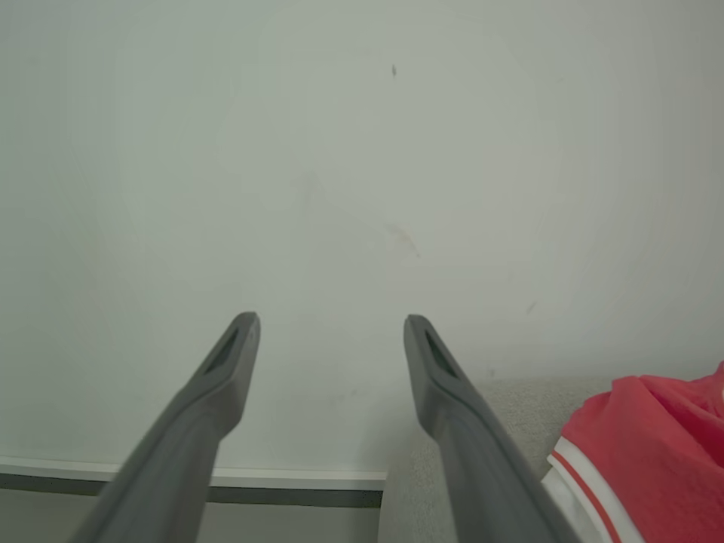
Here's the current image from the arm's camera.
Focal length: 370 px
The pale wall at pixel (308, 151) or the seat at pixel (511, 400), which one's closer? seat
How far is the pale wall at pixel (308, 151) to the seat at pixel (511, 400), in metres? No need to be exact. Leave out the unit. 0.30
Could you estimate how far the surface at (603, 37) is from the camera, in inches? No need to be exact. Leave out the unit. 14
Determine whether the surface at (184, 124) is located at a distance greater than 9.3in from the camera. Yep.
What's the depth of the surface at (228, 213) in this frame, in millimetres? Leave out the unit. 395
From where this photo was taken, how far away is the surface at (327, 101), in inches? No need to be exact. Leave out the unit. 14
